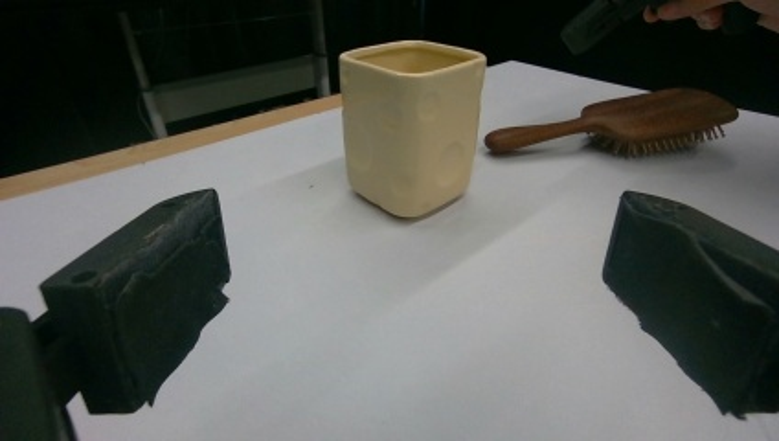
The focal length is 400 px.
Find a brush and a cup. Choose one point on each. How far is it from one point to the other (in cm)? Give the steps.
Brush: pixel (660, 122), depth: about 37.5 cm
Cup: pixel (412, 81), depth: about 23.6 cm
Gap in the image plane: about 24.4 cm
Depth gap = 37.5 - 23.6 = 13.9 cm
Total distance = sqrt(gap in the image plane^2 + depth gap^2) = sqrt(24.4^2 + 13.9^2) = 28.1 cm
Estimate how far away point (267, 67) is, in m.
1.705
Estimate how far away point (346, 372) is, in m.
0.198
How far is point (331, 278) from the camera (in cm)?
25.2
